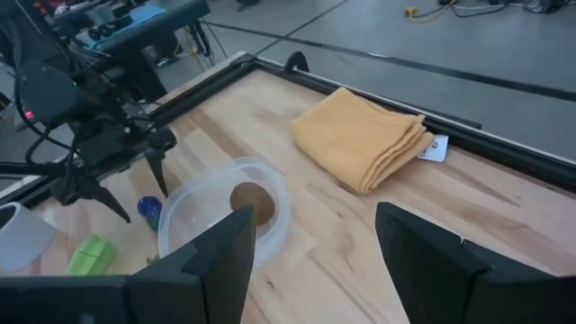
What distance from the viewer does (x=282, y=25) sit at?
369.6cm

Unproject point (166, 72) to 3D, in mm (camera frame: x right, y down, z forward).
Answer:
(-1568, -1165, 3694)

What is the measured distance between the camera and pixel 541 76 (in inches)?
67.66

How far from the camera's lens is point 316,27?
11.104 feet

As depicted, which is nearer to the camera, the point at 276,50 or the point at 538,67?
the point at 538,67

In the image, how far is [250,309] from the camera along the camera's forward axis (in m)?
0.321

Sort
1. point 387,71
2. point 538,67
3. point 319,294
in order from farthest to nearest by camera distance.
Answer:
point 387,71, point 538,67, point 319,294

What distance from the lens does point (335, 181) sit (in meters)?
0.417

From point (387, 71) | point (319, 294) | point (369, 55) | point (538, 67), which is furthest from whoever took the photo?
point (369, 55)

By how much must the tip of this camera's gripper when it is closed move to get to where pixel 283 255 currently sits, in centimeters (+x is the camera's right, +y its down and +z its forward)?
(-1.7, 9.2, 24.7)

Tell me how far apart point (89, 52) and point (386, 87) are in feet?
5.911

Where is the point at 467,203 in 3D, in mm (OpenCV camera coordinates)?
(203, 45, 331)

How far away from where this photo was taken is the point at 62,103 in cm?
35.8

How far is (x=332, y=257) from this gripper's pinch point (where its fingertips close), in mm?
246

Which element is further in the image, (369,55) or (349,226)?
(369,55)

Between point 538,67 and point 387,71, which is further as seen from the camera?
point 387,71

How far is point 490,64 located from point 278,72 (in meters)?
1.897

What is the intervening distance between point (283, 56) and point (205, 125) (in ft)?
8.674

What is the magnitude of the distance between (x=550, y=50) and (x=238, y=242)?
8.388 feet

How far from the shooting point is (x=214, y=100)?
732 millimetres

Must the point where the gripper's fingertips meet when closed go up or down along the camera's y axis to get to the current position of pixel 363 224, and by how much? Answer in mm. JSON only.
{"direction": "down", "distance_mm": 55}

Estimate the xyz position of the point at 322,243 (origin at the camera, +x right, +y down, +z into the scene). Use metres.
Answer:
(0.040, 0.095, 0.352)

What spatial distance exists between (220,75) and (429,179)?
0.623m

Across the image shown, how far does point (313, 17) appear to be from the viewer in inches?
142.96

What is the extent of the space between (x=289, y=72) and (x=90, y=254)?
0.518 metres

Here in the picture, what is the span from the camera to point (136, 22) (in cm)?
102.0

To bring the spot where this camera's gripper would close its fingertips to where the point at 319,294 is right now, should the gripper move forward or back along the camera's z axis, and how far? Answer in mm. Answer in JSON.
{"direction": "forward", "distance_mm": 201}
